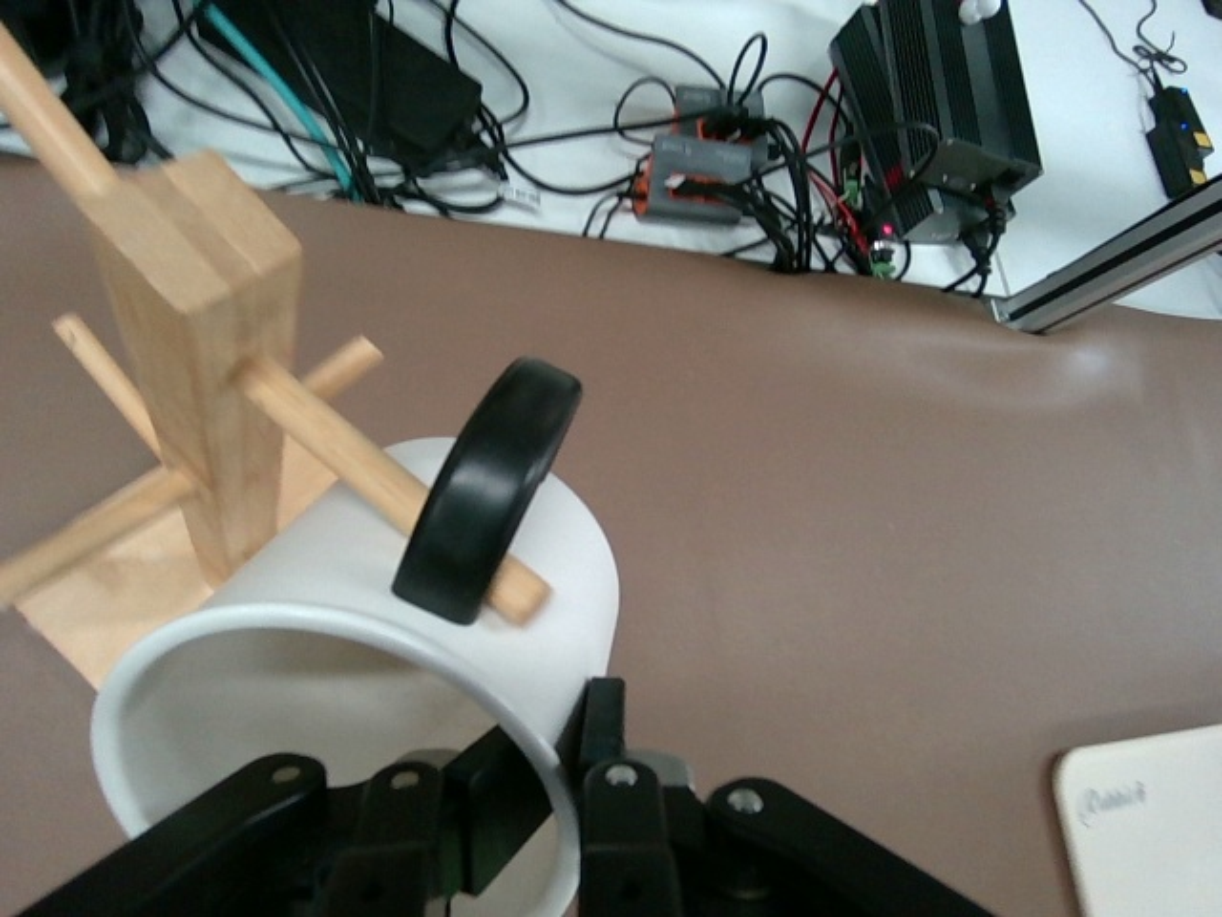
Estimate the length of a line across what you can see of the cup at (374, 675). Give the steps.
Real span: about 7.5 cm
Endpoints: (142, 641), (573, 705)
Span in the image = sqrt((573 - 142)^2 + (705 - 641)^2) = 436 px
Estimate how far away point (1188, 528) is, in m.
0.783
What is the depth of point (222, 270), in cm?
12.7
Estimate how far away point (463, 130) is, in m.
0.559
